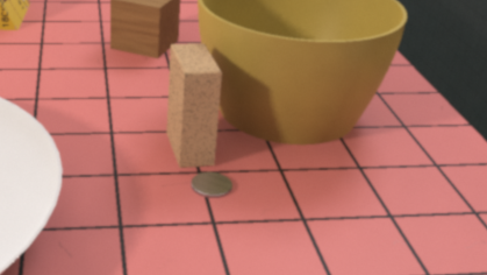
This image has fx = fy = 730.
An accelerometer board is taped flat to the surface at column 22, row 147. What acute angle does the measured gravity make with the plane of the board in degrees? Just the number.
60
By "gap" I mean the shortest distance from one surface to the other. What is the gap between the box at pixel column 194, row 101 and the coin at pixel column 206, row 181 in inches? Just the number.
0.3
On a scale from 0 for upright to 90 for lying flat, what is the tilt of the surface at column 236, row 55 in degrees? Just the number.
8
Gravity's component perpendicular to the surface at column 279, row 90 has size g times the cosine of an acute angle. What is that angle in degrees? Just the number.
76
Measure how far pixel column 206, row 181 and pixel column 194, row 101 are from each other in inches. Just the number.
1.6
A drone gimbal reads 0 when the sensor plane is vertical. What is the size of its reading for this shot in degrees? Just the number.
29
